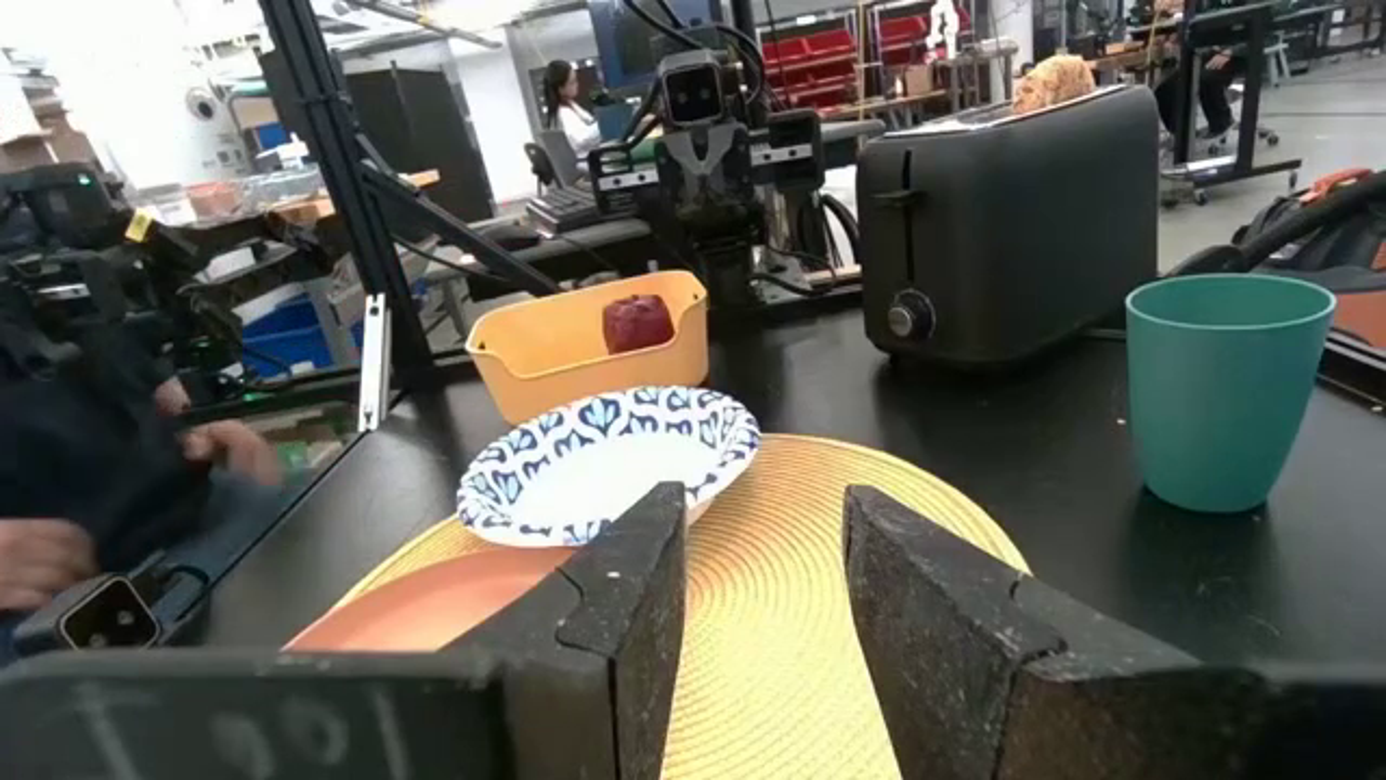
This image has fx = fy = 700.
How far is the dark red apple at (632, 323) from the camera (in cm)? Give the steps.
Physical span ≈ 5.7 cm
Edge pixels: (604, 330), (669, 314)
Apparent span = √((669 − 604)² + (330 − 314)²) = 67 px
Distance = focal length × physical span ÷ apparent span = 700 × 5.7 ÷ 67 = 59.6 cm
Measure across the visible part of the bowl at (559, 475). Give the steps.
Physical span ≈ 17.7 cm
Edge pixels: (458, 497), (759, 433)
Apparent span = √((759 − 458)² + (497 − 433)²) = 308 px
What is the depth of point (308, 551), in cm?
47.9
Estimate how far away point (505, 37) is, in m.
4.21
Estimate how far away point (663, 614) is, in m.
0.09
